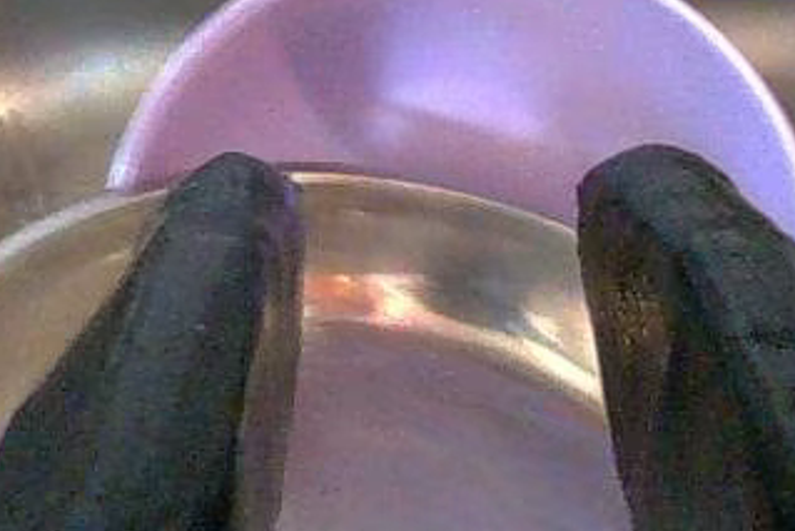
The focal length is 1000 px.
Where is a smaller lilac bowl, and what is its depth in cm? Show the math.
Pixel: (482, 63)
Edge pixels: (184, 45), (781, 109)
Size in the image = √((781 − 184)² + (109 − 45)²) = 600 px
True size ≈ 12.5 cm
Depth = focal length × true size / size in the image = 1000 × 12.5 / 600 = 20.8 cm
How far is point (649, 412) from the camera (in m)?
0.082
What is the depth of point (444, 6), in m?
0.217
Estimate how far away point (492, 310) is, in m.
0.215
